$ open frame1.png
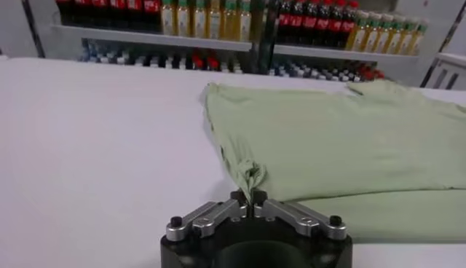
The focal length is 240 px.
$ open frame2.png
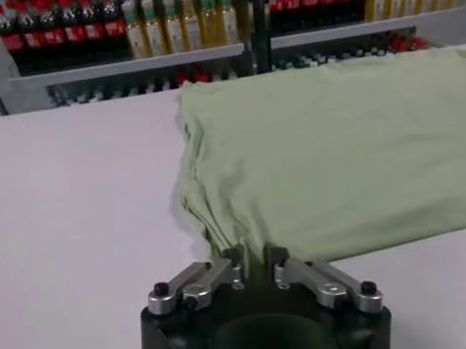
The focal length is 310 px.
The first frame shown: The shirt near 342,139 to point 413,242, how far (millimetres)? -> That's roughly 133 mm.
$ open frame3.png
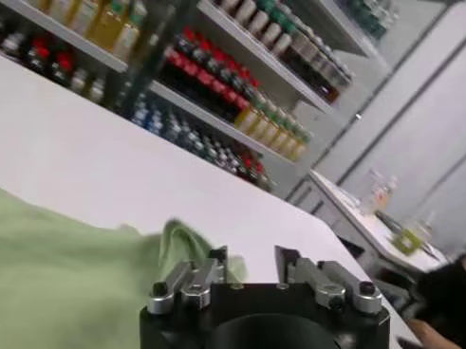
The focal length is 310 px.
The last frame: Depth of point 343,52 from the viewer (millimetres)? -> Approximately 1764 mm.
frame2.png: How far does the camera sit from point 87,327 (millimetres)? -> Roughly 220 mm from the viewpoint.
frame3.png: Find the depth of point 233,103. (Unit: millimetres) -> 1409 mm, roughly.
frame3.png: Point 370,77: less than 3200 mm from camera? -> yes
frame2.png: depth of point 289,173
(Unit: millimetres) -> Roughly 334 mm from the viewpoint.
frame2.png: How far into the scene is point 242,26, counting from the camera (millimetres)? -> I'd say 1192 mm.
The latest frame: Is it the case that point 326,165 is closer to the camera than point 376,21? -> no
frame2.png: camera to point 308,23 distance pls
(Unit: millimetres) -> Point 308,23 sits about 1271 mm away.
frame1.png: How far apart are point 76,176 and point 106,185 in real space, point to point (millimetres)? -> Just about 31 mm.
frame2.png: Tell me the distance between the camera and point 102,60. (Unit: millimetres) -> Estimated at 1196 mm.
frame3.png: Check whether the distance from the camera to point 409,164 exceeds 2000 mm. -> yes
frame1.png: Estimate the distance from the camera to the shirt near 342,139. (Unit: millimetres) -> 315 mm from the camera.
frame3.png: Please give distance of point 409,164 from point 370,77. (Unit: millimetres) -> That's roughly 1773 mm.
